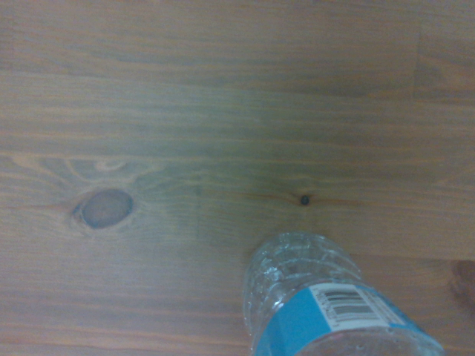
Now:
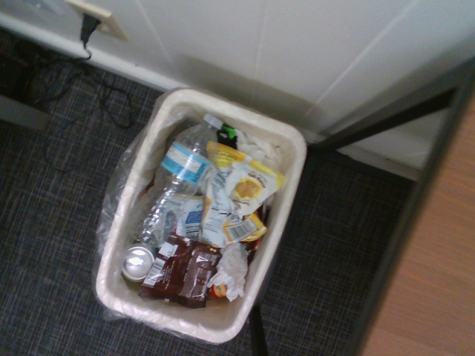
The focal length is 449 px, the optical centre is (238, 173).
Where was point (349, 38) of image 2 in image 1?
out of view
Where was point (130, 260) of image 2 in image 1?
out of view
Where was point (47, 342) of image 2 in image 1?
out of view
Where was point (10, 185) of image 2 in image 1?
out of view
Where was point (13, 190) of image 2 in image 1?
out of view
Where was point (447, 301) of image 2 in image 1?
out of view
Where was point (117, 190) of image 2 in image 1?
out of view
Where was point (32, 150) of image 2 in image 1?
out of view
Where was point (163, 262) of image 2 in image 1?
out of view
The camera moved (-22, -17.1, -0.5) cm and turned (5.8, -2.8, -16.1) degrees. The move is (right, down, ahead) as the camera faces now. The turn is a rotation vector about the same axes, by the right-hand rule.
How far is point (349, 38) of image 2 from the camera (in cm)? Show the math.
Match in image 1: out of view, so can't triangulate
Estimated depth ≈ 40.5 cm
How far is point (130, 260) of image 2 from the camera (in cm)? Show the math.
Match in image 1: out of view, so can't triangulate
Estimated depth ≈ 64.6 cm
